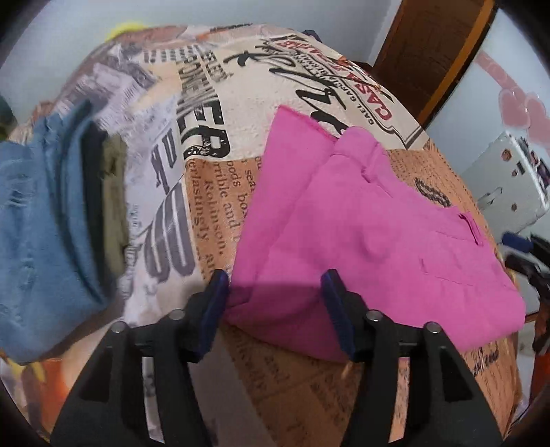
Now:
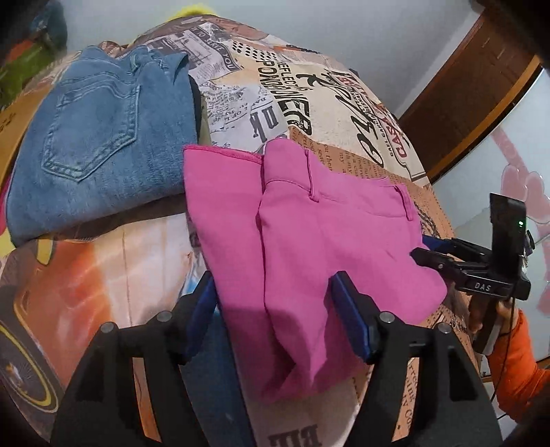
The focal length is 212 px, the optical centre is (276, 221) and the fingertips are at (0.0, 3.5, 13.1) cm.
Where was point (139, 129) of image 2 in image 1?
[36, 256]
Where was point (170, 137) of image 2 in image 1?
[55, 260]
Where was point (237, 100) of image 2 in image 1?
[149, 129]
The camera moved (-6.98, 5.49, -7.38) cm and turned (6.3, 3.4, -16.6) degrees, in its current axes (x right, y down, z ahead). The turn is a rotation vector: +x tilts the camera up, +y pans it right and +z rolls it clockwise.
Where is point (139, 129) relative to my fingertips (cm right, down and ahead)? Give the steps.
Same point in image 1: (36, 256)
Lens distortion: too large to triangulate
Depth ≈ 13.5 cm
Right of the camera ≈ -11.3 cm
Down from the camera ≈ -7.5 cm
Offset = (right, down, depth) − fingertips = (-11.3, -7.5, 13.5) − (0.0, 3.5, 13.1) = (-11.3, -11.0, 0.4) cm
Between the fingers? no
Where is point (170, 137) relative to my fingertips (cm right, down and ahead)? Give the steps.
Same point in image 1: (55, 260)
Lens distortion: too large to triangulate
Depth ≈ 14.3 cm
Right of the camera ≈ -8.4 cm
Down from the camera ≈ -6.7 cm
Offset = (right, down, depth) − fingertips = (-8.4, -6.7, 14.3) − (0.0, 3.5, 13.1) = (-8.4, -10.2, 1.2) cm
Between the fingers? no
